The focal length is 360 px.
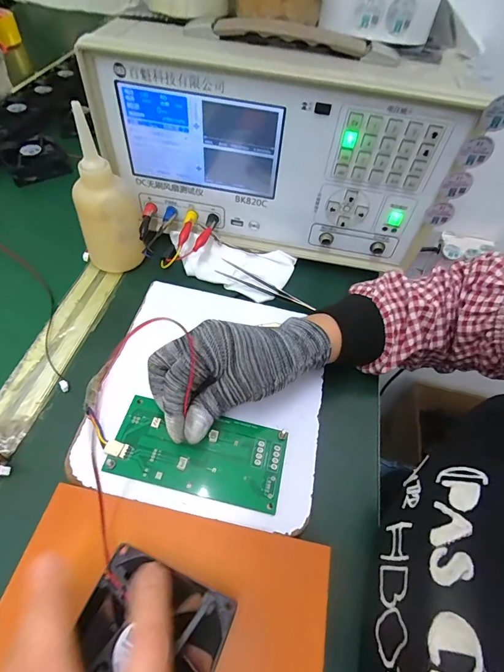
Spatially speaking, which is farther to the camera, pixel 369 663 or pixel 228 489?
pixel 228 489

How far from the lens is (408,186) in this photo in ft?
1.124

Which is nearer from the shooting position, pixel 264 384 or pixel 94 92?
pixel 264 384

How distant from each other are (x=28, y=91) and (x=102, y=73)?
0.431 meters

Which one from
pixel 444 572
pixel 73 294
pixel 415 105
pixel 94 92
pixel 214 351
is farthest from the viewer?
pixel 73 294

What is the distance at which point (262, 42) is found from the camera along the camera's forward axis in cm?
32.3

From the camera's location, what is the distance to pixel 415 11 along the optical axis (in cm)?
31.3

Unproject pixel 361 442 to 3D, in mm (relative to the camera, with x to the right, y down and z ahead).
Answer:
(108, 105, 353)

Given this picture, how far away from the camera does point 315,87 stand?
296 millimetres

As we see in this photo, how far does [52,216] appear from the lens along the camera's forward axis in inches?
21.02

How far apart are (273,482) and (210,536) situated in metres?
0.060

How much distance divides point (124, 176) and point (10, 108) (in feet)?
1.183

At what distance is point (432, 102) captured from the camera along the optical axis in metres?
0.287

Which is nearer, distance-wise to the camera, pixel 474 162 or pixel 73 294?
pixel 474 162

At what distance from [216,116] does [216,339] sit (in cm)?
22.1

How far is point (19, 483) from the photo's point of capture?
0.931 ft

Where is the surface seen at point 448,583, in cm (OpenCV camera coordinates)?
(10.3, 12.9, 18.7)

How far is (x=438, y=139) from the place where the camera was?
0.309 m

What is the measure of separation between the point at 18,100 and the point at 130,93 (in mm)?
408

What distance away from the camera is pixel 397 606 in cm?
20.7

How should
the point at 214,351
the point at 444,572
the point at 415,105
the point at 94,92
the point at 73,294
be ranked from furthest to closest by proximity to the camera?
the point at 73,294, the point at 94,92, the point at 415,105, the point at 214,351, the point at 444,572

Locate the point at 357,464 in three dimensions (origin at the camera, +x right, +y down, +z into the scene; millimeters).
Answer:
(101, 124, 346)

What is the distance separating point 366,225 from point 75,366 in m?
0.334
